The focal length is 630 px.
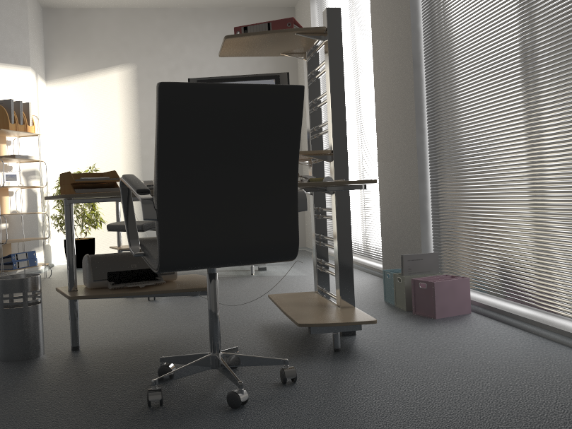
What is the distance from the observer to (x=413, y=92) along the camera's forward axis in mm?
4178

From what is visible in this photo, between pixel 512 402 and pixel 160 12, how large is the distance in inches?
256

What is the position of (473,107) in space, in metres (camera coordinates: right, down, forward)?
(1.05, -0.60, 3.55)

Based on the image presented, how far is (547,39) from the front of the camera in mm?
2841

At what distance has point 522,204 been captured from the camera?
3.12m

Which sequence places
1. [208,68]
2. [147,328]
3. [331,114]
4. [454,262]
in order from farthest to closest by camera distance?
[208,68]
[454,262]
[147,328]
[331,114]

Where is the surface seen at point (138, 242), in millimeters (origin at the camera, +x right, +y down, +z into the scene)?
(-532, 100, 2252)

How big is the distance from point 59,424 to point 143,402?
291mm

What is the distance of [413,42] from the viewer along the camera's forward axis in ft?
13.7

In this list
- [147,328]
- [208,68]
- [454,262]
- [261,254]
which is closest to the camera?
[261,254]

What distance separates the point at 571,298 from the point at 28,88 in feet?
18.1

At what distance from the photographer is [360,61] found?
5527 millimetres

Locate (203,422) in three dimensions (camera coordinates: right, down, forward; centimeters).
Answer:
(-25, 64, 193)

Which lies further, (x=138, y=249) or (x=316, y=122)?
(x=316, y=122)

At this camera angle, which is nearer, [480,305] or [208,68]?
[480,305]

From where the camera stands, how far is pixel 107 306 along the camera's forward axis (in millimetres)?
4144

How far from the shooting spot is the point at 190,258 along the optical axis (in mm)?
2005

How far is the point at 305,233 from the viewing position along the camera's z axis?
7747mm

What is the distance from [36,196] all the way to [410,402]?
5.33 meters

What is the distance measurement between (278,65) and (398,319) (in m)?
4.96

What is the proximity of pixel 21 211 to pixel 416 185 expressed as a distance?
3.85m

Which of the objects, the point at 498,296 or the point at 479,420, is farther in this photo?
the point at 498,296

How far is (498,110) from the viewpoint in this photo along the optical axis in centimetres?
328
